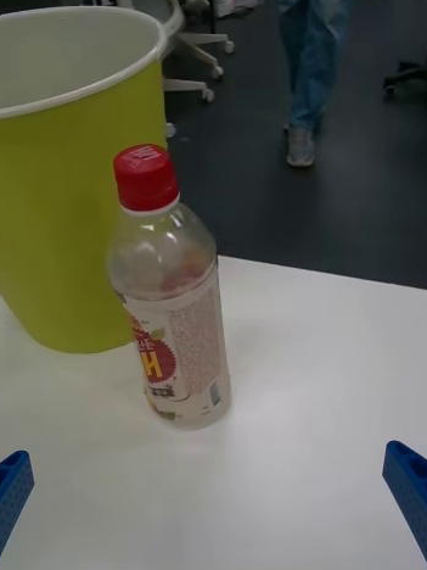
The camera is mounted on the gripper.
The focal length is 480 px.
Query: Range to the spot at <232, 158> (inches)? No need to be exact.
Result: 84 in.
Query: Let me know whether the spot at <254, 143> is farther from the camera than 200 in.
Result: No.
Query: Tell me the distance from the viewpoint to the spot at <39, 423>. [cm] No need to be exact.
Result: 38 cm.
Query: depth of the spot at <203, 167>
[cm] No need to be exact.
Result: 210 cm.
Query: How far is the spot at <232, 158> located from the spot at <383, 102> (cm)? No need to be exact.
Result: 90 cm.
